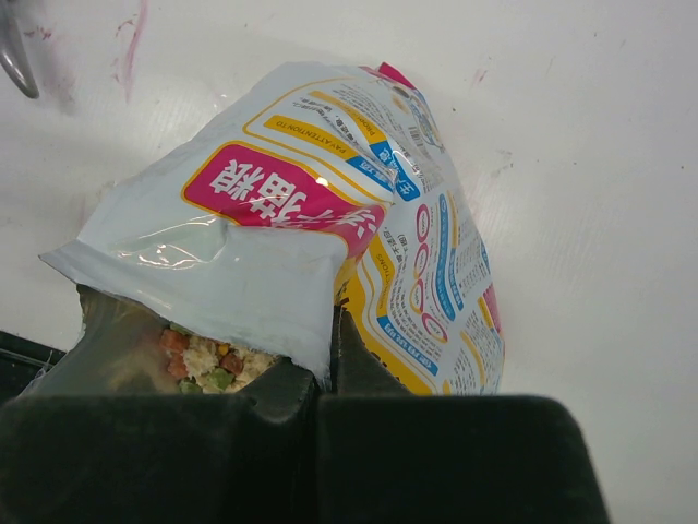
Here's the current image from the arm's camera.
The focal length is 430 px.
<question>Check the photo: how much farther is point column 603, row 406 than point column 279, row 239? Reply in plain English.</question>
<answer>Point column 603, row 406 sits 295 millimetres further back.</answer>
